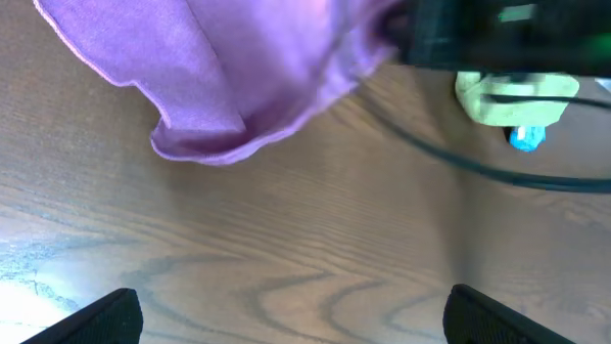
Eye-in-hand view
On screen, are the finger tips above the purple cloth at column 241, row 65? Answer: nope
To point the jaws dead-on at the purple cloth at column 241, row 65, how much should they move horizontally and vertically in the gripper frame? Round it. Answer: left 0.05 m / up 0.03 m
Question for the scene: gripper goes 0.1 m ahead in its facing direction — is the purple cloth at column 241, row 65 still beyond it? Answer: yep
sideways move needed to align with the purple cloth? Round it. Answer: left 0.05 m
